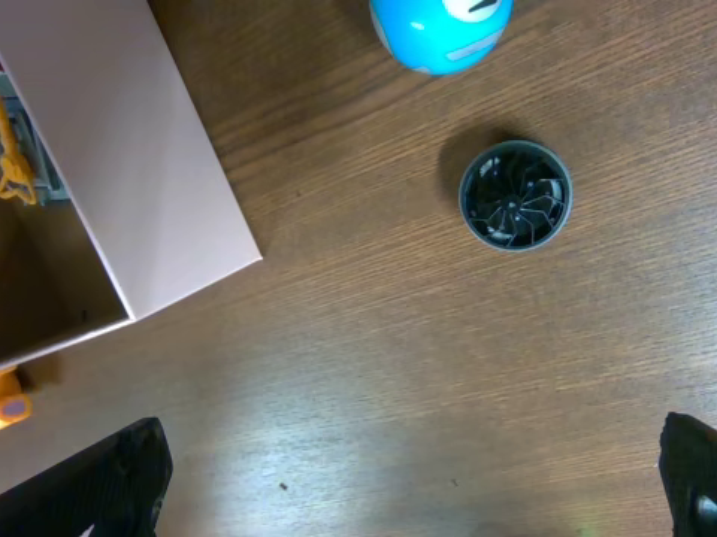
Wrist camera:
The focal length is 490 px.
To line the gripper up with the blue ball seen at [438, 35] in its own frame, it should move 1.4 cm right and 7.5 cm up.
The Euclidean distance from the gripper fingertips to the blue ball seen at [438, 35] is 16.1 cm.
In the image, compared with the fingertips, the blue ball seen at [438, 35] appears higher.
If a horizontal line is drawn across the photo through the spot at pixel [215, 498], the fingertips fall above it.
